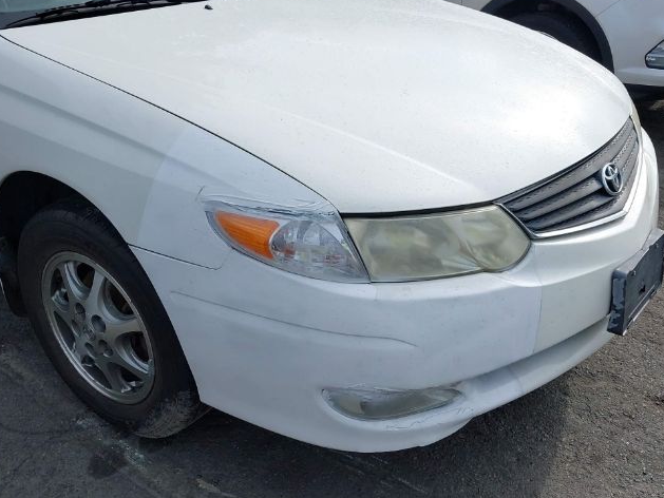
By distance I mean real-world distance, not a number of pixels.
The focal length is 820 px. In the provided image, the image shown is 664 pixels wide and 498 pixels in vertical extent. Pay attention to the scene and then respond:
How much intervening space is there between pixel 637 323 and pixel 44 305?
2.29m

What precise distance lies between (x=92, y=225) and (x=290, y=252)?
687 millimetres

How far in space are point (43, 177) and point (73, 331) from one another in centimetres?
52

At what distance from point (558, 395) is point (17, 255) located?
1.95 metres

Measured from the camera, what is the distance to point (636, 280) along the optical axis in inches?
93.3

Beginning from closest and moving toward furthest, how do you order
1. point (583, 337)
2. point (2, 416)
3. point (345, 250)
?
point (345, 250) < point (583, 337) < point (2, 416)

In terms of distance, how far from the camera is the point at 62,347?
9.13ft

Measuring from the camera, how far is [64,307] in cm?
270

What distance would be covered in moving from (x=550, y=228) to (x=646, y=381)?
1.08 m

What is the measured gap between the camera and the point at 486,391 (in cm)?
217

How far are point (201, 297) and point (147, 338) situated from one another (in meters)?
0.33

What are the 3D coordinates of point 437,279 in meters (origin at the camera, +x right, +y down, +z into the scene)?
(0.26, 0.08, 2.03)

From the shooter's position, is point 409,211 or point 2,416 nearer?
point 409,211

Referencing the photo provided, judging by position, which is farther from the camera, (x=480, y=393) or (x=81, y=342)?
(x=81, y=342)

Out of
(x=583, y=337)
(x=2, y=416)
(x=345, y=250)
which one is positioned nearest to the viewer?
(x=345, y=250)

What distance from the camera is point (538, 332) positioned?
84.9 inches

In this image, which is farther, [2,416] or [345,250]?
[2,416]

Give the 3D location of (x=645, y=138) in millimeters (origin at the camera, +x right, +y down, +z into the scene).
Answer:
(1174, -413, 3035)

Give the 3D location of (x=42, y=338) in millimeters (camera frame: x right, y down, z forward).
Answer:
(-1004, 310, 2852)

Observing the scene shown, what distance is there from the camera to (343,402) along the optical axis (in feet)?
6.93

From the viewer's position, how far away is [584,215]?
7.60ft

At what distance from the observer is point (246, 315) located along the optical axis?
207 centimetres

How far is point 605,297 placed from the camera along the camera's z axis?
7.54 ft
